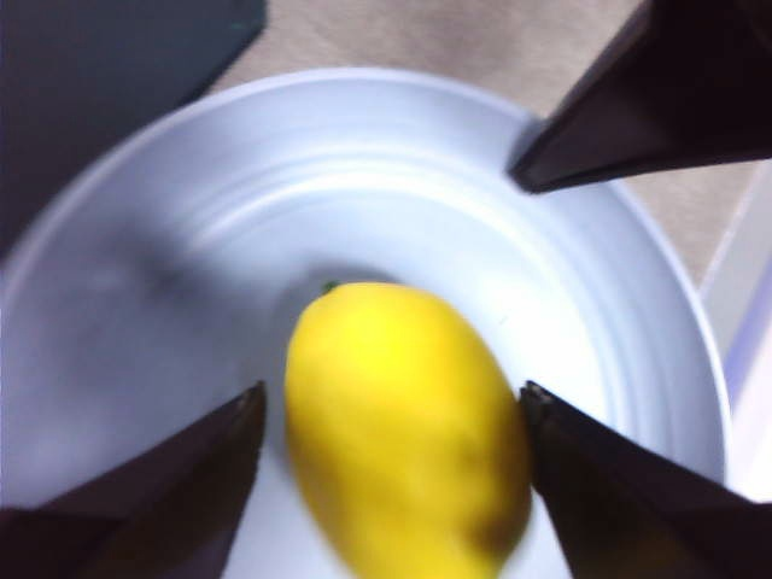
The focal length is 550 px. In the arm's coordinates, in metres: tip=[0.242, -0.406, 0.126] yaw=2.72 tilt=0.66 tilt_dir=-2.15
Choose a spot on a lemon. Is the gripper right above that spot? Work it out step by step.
Lemon: at (404, 427)
Spot straight below the gripper: (399, 421)
Gap right in the picture ≈ -0.002 m
Gap up in the picture ≈ -0.002 m
Picture right, in the arm's axes = (cos(yaw), sin(yaw)) = (cos(2.72), sin(2.72)) = (-0.912, 0.409)
Picture up, in the arm's axes = (-sin(yaw), cos(yaw)) = (-0.409, -0.912)
Move = gap right × picture right + gap up × picture up = -0.002 × (-0.912, 0.409) + (-0.002) × (-0.409, -0.912) = (0.003, 0.001) m
Goal = tip + move = (0.242, -0.406) + (0.003, 0.001) = (0.245, -0.405) m
Length of the move = √(0.003² + 0.001²) = 0.003 m
Lined up (within 0.02 m)? 0.003 < 0.02, so yes
